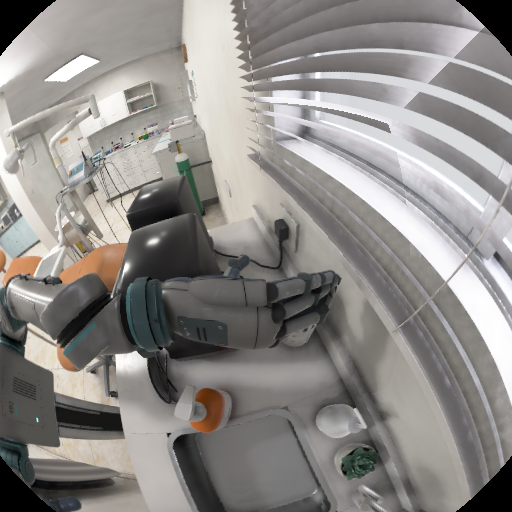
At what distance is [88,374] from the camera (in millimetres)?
1004

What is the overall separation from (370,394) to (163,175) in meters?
2.368

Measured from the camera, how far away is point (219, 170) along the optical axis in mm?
1431

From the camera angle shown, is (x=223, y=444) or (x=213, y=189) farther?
(x=213, y=189)

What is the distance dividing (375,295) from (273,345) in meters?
0.106

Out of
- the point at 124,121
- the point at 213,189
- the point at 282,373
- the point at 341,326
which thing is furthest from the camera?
the point at 124,121

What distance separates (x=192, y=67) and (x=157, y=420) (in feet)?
8.057

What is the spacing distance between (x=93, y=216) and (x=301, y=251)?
13.268 ft

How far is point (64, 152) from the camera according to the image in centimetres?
257.0

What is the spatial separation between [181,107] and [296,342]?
4.092 m

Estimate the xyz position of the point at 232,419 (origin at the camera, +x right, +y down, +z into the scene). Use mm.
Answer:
(-45, 313, 281)

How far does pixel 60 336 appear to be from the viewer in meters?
0.088

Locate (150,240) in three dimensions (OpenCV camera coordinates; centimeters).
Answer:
(-15.7, -2.3, 26.2)

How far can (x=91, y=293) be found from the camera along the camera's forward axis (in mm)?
116

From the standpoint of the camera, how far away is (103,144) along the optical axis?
8.455 ft

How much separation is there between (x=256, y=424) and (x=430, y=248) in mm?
506

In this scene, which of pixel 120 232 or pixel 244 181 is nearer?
pixel 244 181

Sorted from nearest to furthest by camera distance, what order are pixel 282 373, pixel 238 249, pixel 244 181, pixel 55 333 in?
pixel 55 333 → pixel 282 373 → pixel 238 249 → pixel 244 181

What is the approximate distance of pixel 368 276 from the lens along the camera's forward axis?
0.171 meters

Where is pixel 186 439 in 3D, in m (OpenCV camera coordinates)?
(-0.160, 0.423, 0.289)

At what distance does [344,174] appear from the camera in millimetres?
227

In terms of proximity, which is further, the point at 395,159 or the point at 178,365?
the point at 178,365

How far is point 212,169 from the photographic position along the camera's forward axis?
2061 millimetres
